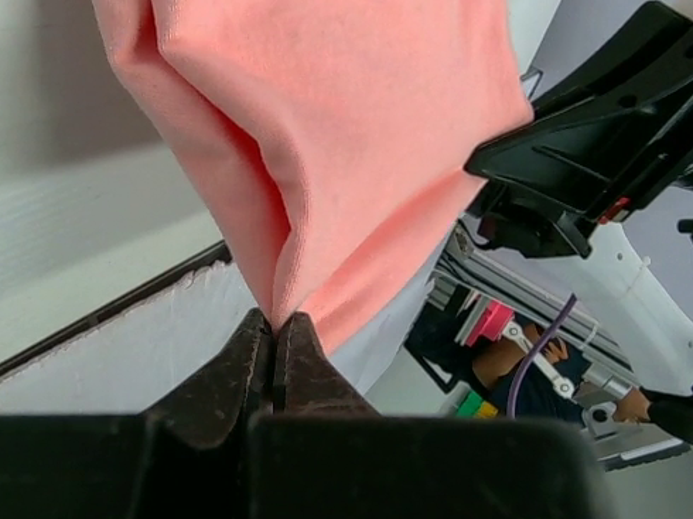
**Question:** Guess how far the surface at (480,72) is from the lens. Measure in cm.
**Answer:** 26.3

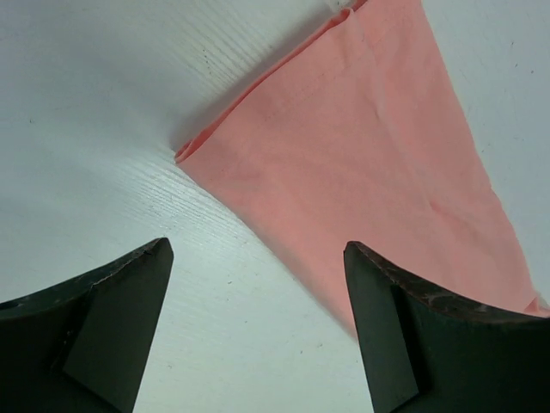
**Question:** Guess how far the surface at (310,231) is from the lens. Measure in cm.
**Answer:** 26.2

